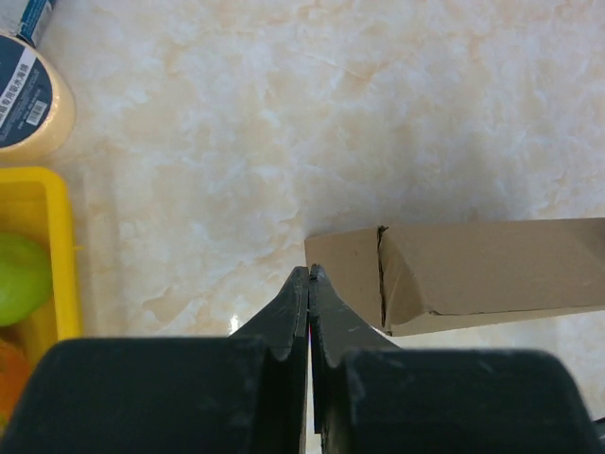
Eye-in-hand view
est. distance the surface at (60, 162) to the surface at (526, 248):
38.1 cm
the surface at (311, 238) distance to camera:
36.4 cm
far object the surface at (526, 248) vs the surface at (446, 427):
the surface at (526, 248)
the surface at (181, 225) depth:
35.5 cm
